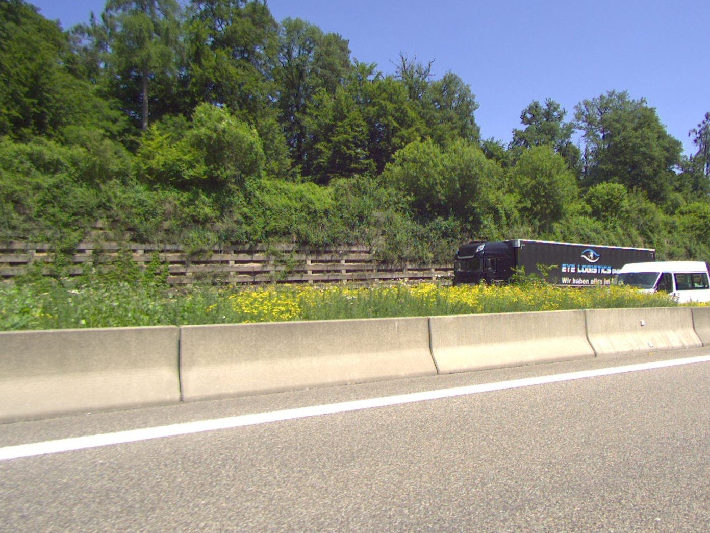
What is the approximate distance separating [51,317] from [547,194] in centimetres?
4234

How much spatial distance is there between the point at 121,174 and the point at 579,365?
2670 cm

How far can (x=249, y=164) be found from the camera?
101ft

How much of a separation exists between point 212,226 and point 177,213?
201cm

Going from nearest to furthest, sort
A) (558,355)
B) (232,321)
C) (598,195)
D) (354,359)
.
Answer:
(232,321)
(354,359)
(558,355)
(598,195)

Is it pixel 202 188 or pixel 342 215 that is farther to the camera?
pixel 342 215

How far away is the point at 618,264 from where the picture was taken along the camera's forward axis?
33.1 meters

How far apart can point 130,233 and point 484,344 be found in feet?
78.2

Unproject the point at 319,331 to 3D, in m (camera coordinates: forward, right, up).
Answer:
(6.57, -0.47, -0.82)

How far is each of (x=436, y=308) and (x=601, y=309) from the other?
3629 millimetres

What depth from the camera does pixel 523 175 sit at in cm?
4212

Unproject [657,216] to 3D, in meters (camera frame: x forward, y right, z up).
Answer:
(49.58, 30.36, 4.84)

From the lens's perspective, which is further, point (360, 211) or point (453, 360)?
point (360, 211)

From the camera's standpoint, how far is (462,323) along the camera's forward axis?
25.3 feet

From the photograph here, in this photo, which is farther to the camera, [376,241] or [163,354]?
[376,241]

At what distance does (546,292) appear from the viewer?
944 cm

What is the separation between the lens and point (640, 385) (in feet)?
21.5

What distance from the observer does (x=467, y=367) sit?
7.48 metres

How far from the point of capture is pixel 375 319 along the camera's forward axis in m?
7.01

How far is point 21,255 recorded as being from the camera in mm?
24356

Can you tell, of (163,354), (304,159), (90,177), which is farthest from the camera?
(304,159)

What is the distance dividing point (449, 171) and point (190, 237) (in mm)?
19139

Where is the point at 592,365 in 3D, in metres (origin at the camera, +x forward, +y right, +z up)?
(7.81, 3.75, -1.50)
